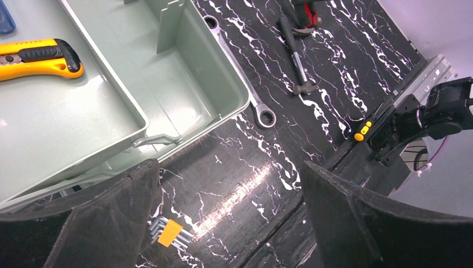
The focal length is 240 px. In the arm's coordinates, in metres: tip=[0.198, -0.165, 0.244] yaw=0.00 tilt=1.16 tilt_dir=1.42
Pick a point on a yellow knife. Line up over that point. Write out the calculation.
Yellow knife: pixel (35, 56)
Spot straight below the gripper: (180, 185)
Offset right in the image ≈ -0.149 m
Offset up in the image ≈ 0.099 m
Image right, in the arm's axes = (cos(yaw), sin(yaw)) = (cos(0.00), sin(0.00)) = (1.000, 0.000)
Image up, in the arm's axes = (-sin(yaw), cos(yaw)) = (0.000, 1.000)
Move = offset right × image right + offset up × image up = -0.149 × (1.000, 0.000) + 0.099 × (0.000, 1.000) = (-0.149, 0.099) m
Goal = tip + move = (0.198, -0.165) + (-0.149, 0.099) = (0.049, -0.066) m
Length of the move = √((-0.149)² + 0.099²) = 0.179 m
Lined up before moving (within 0.02 m)? 0.179 ≥ 0.02, so no
